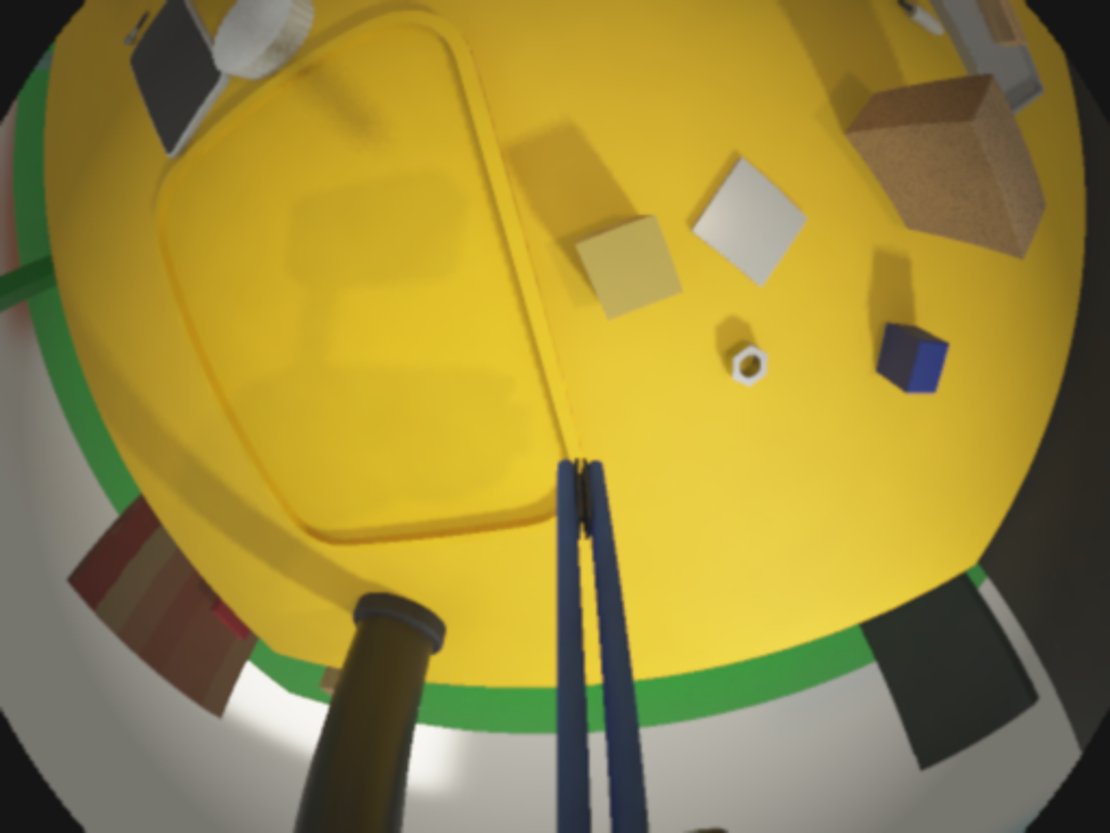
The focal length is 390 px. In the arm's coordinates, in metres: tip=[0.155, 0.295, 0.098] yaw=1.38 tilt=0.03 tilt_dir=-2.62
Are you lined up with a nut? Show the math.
Nut: at (753, 367)
Where the gripper would land: (573, 361)
Gap right in the image: about 0.094 m
Gap up in the image: about 0.005 m
Image right, in the arm's axes = (cos(yaw), sin(yaw)) = (cos(1.38), sin(1.38)) = (0.190, 0.982)
Image up, in the arm's axes = (-sin(yaw), cos(yaw)) = (-0.982, 0.190)
Move = gap right * image right + gap up * image up = 0.094 * (0.190, 0.982) + 0.005 * (-0.982, 0.190) = (0.013, 0.093) m
Target = tip + move = (0.155, 0.295) + (0.013, 0.093) = (0.168, 0.388) m
Distance to move = sqrt(0.013^2 + 0.093^2) = 0.094 m
Lined up (within 0.02 m)? 0.094 >= 0.02, so no
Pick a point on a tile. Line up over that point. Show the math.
Tile: at (749, 222)
Where the gripper would land: (573, 361)
Gap right in the image: about 0.077 m
Gap up in the image: about 0.078 m
Image right, in the arm's axes = (cos(yaw), sin(yaw)) = (cos(1.38), sin(1.38)) = (0.190, 0.982)
Image up, in the arm's axes = (-sin(yaw), cos(yaw)) = (-0.982, 0.190)
Move = gap right * image right + gap up * image up = 0.077 * (0.190, 0.982) + 0.078 * (-0.982, 0.190) = (-0.062, 0.090) m
Target = tip + move = (0.155, 0.295) + (-0.062, 0.090) = (0.093, 0.385) m
Distance to move = sqrt((-0.062)^2 + 0.090^2) = 0.109 m
Lined up to begin with (within 0.02 m)? 0.109 >= 0.02, so no
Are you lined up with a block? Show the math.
Block: at (629, 265)
Where the gripper would land: (573, 361)
Gap right in the image: about 0.016 m
Gap up in the image: about 0.052 m
Image right, in the arm's axes = (cos(yaw), sin(yaw)) = (cos(1.38), sin(1.38)) = (0.190, 0.982)
Image up, in the arm's axes = (-sin(yaw), cos(yaw)) = (-0.982, 0.190)
Move = gap right * image right + gap up * image up = 0.016 * (0.190, 0.982) + 0.052 * (-0.982, 0.190) = (-0.048, 0.026) m
Target = tip + move = (0.155, 0.295) + (-0.048, 0.026) = (0.107, 0.321) m
Distance to move = sqrt((-0.048)^2 + 0.026^2) = 0.055 m
Lined up (within 0.02 m)? 0.055 >= 0.02, so no
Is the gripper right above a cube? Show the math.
Cube: at (911, 359)
Where the gripper would land: (573, 361)
Gap right in the image: about 0.187 m
Gap up in the image: about 0.032 m
Image right, in the arm's axes = (cos(yaw), sin(yaw)) = (cos(1.38), sin(1.38)) = (0.190, 0.982)
Image up, in the arm's axes = (-sin(yaw), cos(yaw)) = (-0.982, 0.190)
Move = gap right * image right + gap up * image up = 0.187 * (0.190, 0.982) + 0.032 * (-0.982, 0.190) = (0.004, 0.190) m
Target = tip + move = (0.155, 0.295) + (0.004, 0.190) = (0.159, 0.485) m
Distance to move = sqrt(0.004^2 + 0.190^2) = 0.190 m
Lined up (within 0.02 m)? 0.190 >= 0.02, so no
